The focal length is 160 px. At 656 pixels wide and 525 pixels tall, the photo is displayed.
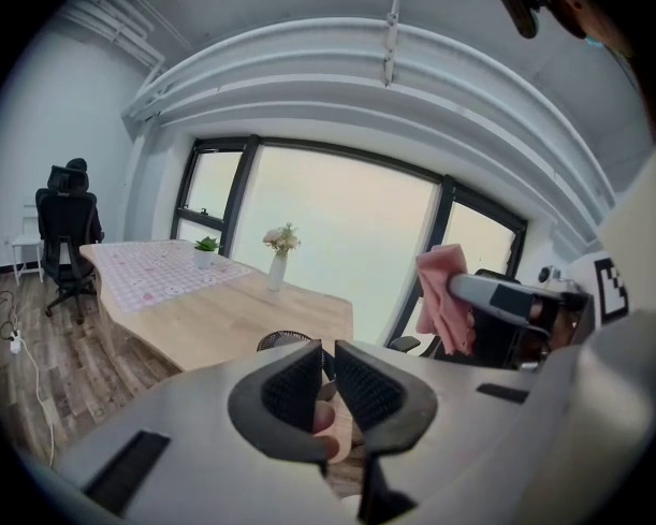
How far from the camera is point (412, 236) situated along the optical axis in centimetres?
114.9

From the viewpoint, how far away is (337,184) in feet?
3.996

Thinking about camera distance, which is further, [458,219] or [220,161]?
[220,161]

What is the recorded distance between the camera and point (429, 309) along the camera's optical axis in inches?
5.64

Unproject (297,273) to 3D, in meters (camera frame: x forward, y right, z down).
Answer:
(1.351, -0.253, 0.091)

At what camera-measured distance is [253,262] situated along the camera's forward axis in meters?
1.443

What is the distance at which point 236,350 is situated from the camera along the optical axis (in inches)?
14.05

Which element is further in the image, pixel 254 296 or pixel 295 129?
pixel 295 129

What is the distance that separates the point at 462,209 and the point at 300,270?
1.422m

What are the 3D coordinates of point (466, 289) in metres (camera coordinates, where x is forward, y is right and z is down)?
(0.117, 0.123, 0.024)

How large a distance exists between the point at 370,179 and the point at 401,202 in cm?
29.3

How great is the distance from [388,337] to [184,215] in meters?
2.537

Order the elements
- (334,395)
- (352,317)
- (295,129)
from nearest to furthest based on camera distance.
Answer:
(334,395), (352,317), (295,129)

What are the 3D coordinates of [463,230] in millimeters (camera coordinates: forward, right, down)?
(1058, 1078, -258)

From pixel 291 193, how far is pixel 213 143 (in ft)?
4.037

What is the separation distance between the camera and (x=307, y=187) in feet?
4.162

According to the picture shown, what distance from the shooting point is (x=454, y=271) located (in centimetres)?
13.3

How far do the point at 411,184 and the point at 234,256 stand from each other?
1712 millimetres

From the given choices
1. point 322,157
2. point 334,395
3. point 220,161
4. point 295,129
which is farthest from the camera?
point 220,161

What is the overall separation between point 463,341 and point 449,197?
132.0 cm

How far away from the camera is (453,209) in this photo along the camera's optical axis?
1.056 metres

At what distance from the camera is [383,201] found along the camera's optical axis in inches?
45.83
